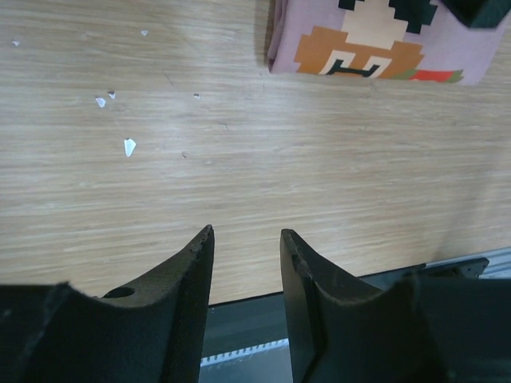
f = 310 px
Question: Does the cloth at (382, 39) appear on the left or right relative to the tool tip? Tell me briefly.
Answer: Right.

Question: How much does the wrist need to advance for the fingertips to be even with the cloth? Answer in centimetres. Tell me briefly.
Answer: 16.4 cm or so.

